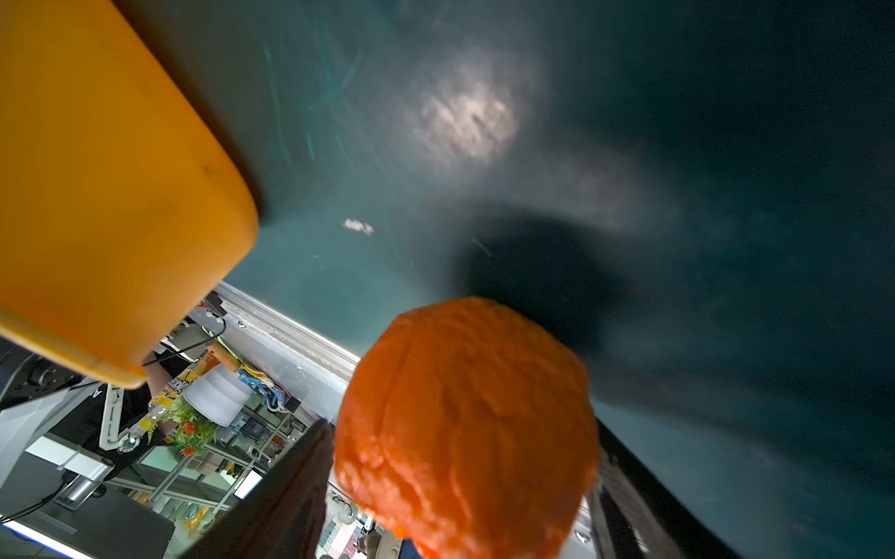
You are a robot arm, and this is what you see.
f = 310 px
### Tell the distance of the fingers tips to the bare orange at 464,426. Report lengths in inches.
1.5

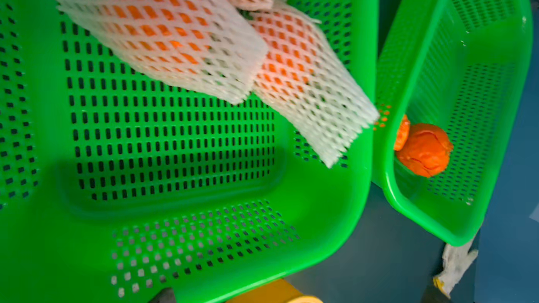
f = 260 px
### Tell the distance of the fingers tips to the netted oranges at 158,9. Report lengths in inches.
6.3

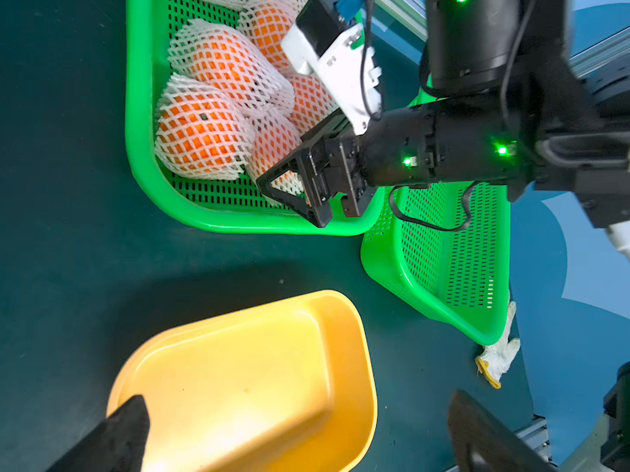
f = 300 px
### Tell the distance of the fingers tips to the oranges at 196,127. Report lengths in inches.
8.5

